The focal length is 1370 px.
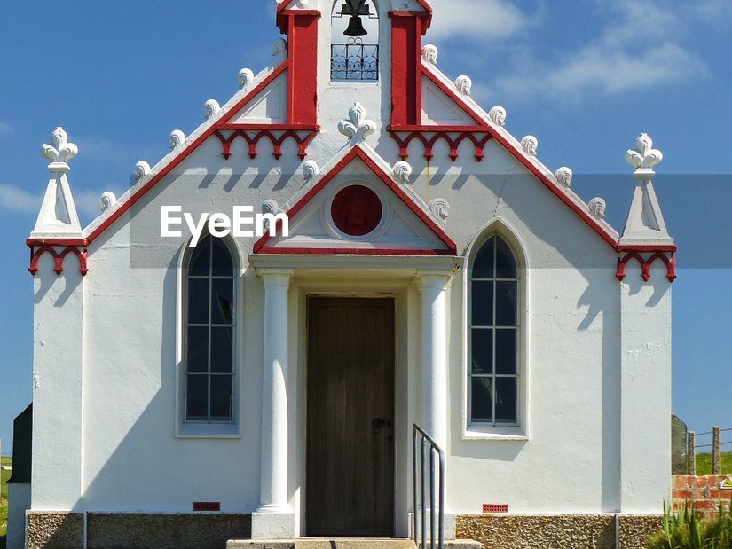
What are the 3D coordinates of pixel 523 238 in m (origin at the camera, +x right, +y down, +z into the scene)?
(1.89, -0.44, 16.60)

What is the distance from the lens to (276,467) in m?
15.7

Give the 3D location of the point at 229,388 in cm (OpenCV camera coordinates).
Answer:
(-165, 137, 1652)

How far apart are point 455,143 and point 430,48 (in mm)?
1286

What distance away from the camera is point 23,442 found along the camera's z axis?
17.8 metres

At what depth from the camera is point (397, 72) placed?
1686 centimetres

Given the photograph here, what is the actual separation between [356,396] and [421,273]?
2.03 metres

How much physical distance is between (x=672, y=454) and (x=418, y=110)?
5.34 metres

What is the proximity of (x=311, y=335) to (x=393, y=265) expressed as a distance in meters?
1.81

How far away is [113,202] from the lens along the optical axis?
16.4 m

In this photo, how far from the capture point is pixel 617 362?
16.6 metres

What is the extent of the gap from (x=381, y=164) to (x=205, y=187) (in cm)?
225

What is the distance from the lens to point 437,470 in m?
15.4

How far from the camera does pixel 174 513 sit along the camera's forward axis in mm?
16175

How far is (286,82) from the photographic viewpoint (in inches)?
660

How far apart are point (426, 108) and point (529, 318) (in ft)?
9.41

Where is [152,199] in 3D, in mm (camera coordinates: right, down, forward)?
(-2592, -902, 16450)

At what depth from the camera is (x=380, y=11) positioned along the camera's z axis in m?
16.9
